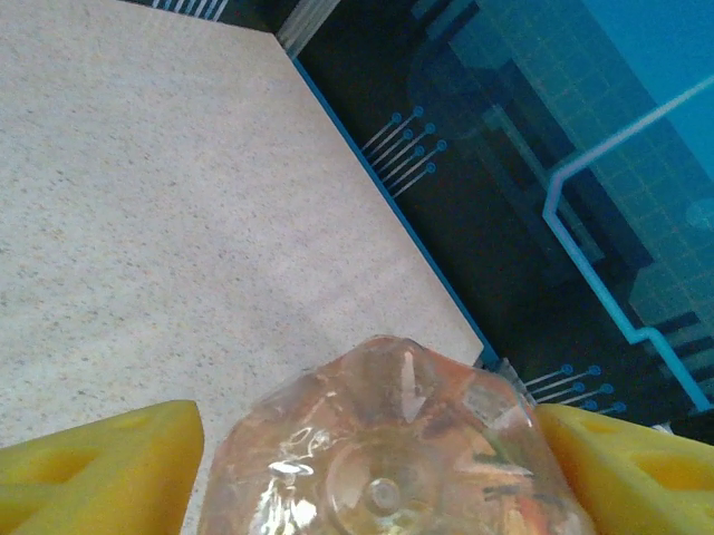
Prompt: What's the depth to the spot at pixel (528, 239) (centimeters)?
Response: 72.5 cm

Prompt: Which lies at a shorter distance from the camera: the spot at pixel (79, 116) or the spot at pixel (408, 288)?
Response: The spot at pixel (79, 116)

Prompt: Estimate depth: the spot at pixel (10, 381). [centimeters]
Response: 29.8 cm

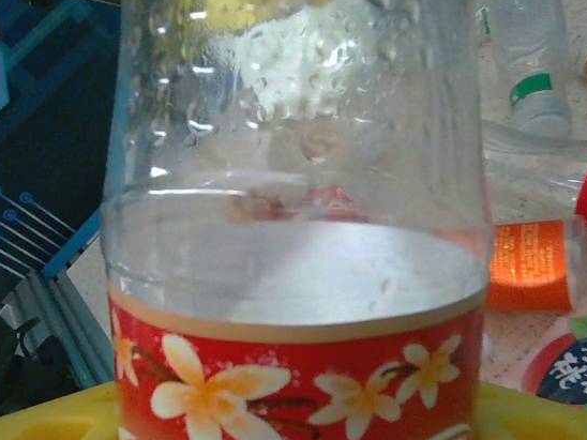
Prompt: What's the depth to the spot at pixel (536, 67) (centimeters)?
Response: 35.1 cm

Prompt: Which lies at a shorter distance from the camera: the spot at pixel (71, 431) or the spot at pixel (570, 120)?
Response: The spot at pixel (71, 431)

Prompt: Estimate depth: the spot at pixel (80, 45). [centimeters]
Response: 65.6 cm

